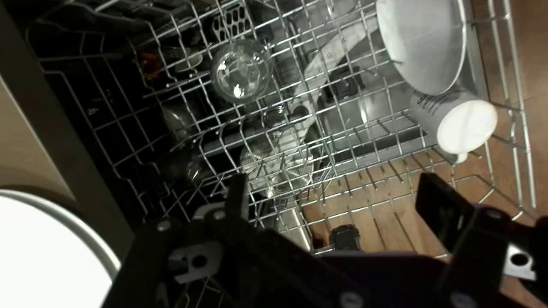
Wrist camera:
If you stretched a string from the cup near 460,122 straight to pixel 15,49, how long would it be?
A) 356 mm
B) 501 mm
B

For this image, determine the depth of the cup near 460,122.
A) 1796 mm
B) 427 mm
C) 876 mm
B

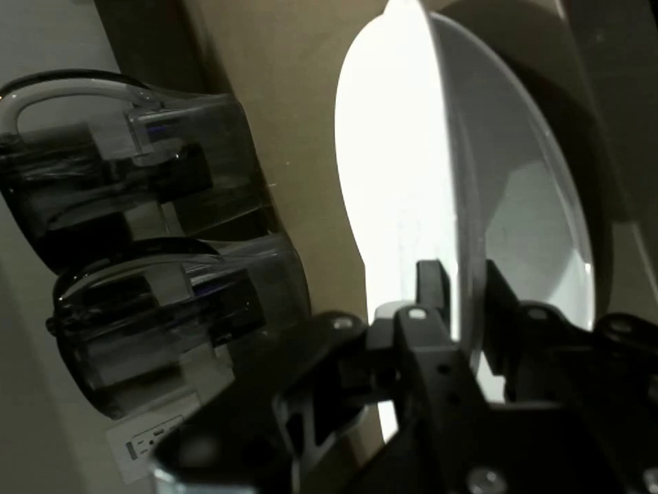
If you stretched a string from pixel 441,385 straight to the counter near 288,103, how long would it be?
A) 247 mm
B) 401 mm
B

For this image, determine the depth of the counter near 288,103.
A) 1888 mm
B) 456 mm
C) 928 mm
B

